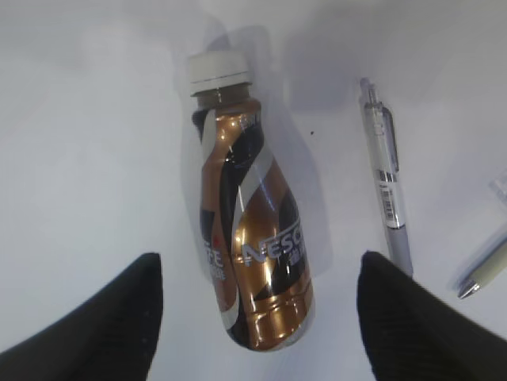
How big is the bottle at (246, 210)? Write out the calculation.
True span ≈ 16.0 cm
Edges: (216, 52), (274, 349)
Span in the image = sqrt((274 - 216)^2 + (349 - 52)^2) = 303 px
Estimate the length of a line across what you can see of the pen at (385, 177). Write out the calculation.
True span ≈ 1.5 cm
Edges: (374, 179), (398, 175)
Span in the image = sqrt((398 - 374)^2 + (179 - 175)^2) = 24 px
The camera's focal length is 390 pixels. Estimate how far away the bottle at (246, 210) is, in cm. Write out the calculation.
Depth = focal length * true span / span in the image = 390 * 16.0 / 303 = 20.6 cm
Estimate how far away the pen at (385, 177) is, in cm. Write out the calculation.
Depth = focal length * true span / span in the image = 390 * 1.5 / 24 = 24.4 cm
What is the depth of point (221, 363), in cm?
28.3
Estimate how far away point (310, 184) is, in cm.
25.2
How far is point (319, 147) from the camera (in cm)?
24.6
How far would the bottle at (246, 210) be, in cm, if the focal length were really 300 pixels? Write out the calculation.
Depth = focal length * true span / span in the image = 300 * 16.0 / 303 = 15.8 cm
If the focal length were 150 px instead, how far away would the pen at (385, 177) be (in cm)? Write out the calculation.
Depth = focal length * true span / span in the image = 150 * 1.5 / 24 = 9.4 cm
